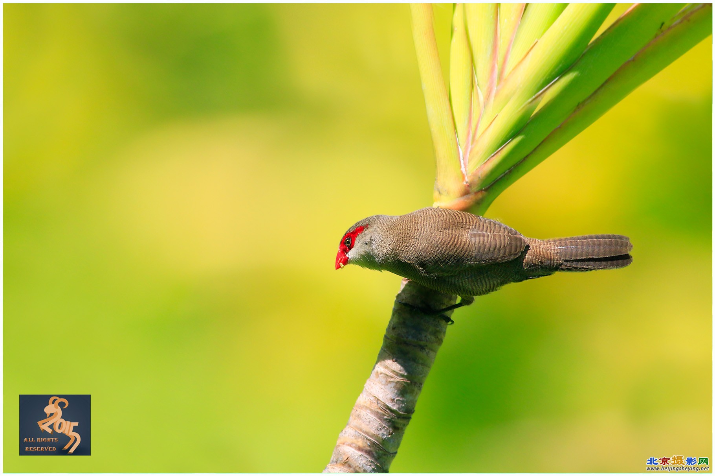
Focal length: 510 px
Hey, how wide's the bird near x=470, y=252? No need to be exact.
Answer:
4 centimetres.
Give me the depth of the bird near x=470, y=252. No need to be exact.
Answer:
19 centimetres.
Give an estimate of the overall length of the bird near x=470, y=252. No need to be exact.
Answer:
11 centimetres.
